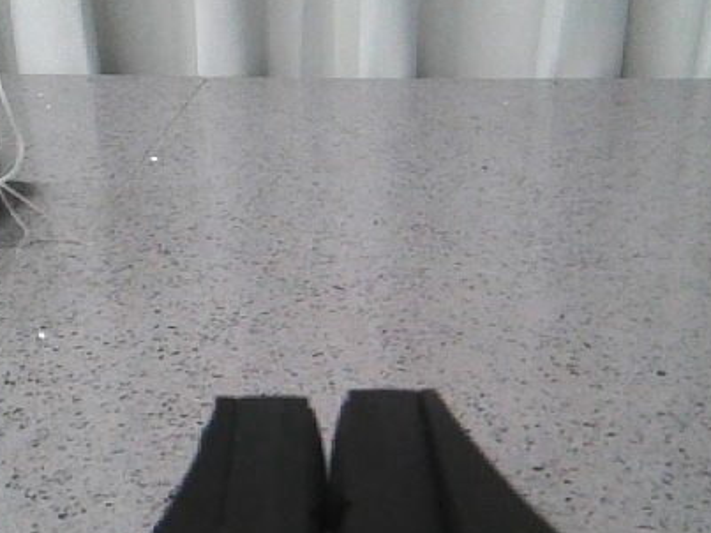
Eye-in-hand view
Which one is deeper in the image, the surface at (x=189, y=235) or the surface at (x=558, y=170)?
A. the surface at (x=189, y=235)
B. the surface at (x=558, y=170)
B.
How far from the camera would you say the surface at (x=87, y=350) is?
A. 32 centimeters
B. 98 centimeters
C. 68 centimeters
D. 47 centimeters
A.
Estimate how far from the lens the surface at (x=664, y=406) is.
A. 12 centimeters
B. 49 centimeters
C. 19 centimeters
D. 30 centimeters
D.
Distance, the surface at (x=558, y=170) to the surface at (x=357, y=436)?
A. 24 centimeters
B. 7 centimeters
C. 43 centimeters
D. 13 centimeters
C.
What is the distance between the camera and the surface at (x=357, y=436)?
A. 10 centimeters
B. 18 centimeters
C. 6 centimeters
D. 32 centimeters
A.
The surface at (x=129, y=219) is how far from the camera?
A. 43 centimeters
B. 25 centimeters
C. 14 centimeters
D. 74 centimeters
A.
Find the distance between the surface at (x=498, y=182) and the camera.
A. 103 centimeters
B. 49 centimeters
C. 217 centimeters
B.
